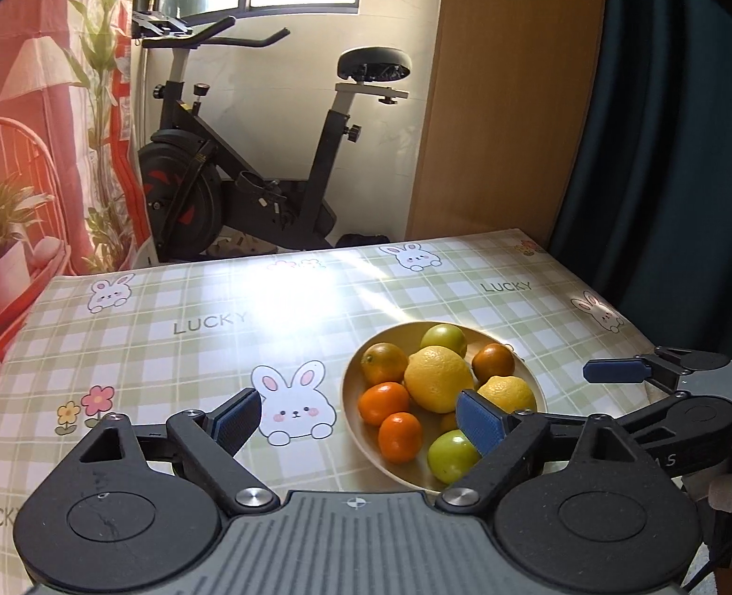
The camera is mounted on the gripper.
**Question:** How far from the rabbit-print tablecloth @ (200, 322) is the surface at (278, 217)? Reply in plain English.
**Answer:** The rabbit-print tablecloth @ (200, 322) lies at a distance from the surface at (278, 217) of about 80.3 centimeters.

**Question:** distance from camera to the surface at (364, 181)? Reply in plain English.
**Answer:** The estimated depth of the surface at (364, 181) from the camera is 137.5 centimeters.

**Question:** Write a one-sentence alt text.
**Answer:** Black robot grippers reach over a table with a bowl of fruit, with an exercise bike in the background.

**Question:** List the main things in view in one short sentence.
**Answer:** In view are a bowl of fruit, a table with a rabbit-print cloth, an exercise bike, curtains, a wooden panel and black robot grippers.

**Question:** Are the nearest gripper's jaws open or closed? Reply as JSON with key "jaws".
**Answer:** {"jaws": "open"}

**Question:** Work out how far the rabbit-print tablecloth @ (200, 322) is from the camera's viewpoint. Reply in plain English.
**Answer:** Seen from the camera, the rabbit-print tablecloth @ (200, 322) lies at a depth of 37.0 centimeters.

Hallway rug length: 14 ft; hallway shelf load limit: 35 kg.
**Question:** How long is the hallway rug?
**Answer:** 14 ft

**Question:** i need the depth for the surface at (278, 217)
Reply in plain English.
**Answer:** As far as I can tell, the surface at (278, 217) is 111.2 centimeters from the camera.

